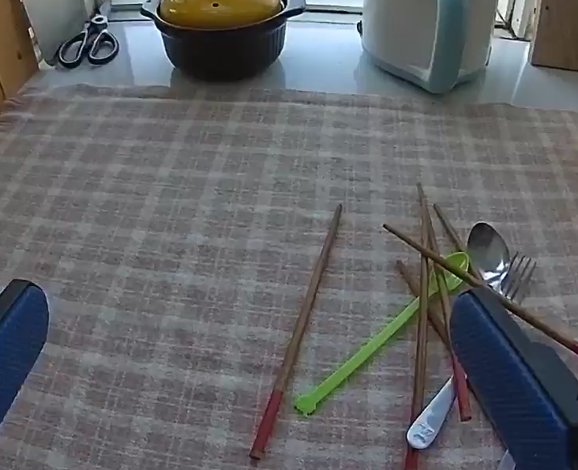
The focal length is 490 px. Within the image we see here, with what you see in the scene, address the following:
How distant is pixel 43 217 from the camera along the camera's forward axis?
1.299 ft

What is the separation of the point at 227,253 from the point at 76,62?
15.61 inches

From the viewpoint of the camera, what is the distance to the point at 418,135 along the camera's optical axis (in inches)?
18.91

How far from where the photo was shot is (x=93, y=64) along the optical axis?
1.920 feet

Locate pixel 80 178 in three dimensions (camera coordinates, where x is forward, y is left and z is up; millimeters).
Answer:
(432, 198, 49)

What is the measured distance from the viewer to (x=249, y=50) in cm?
51.8

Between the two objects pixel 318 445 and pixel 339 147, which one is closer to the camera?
pixel 318 445

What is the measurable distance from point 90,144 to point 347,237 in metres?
0.278

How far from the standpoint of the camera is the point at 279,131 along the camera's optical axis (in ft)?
1.578

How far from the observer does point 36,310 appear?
0.098 metres

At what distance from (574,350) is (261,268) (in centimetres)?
24.6

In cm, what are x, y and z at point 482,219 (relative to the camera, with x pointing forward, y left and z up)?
(40.5, -17.0, 0.9)

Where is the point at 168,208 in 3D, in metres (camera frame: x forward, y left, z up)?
(0.410, 0.103, 0.021)

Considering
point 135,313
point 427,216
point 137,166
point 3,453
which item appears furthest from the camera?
point 137,166

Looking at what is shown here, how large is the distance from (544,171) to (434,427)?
29.8 cm

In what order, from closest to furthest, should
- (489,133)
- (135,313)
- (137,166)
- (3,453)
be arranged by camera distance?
1. (3,453)
2. (135,313)
3. (137,166)
4. (489,133)

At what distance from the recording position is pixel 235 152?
0.459m

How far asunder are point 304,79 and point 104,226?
298 millimetres

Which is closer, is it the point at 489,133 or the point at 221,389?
the point at 221,389

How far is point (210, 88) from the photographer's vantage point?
0.535 meters

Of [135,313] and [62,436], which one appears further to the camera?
[135,313]

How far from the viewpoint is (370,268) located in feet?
1.217

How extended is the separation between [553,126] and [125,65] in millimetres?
539
